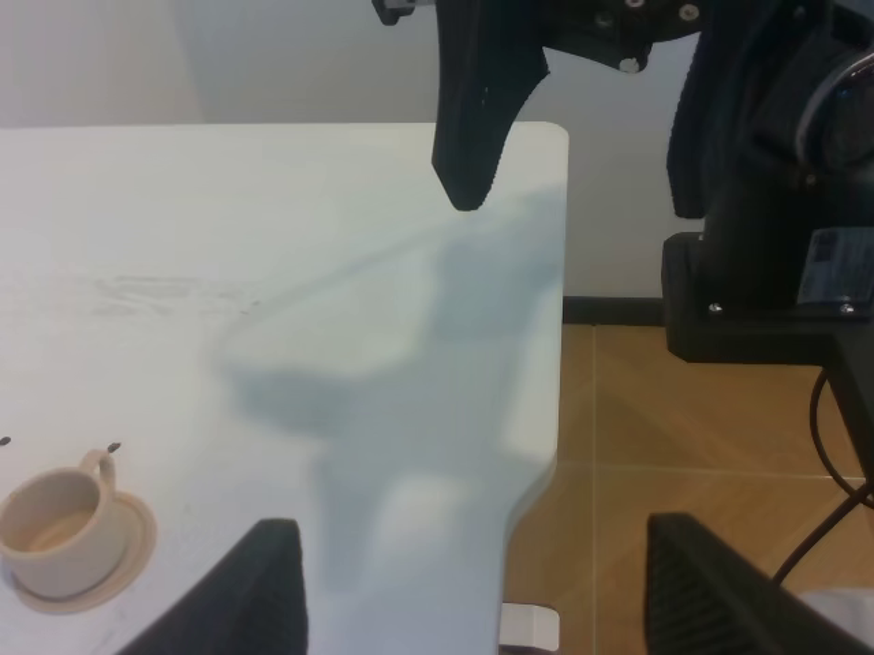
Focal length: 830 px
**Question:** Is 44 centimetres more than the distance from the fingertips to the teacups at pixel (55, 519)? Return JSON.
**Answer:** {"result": true}

